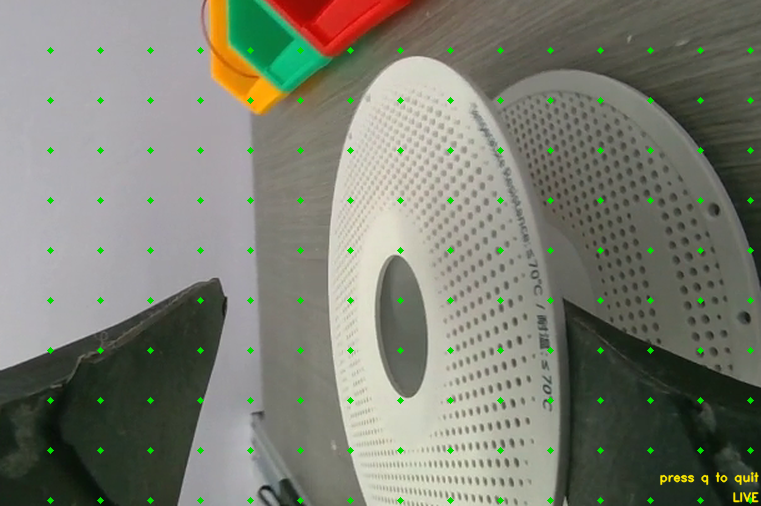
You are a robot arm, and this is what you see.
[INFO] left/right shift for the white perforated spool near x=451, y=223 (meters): right: 0.022
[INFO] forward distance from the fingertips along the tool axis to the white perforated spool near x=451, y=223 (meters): 0.018
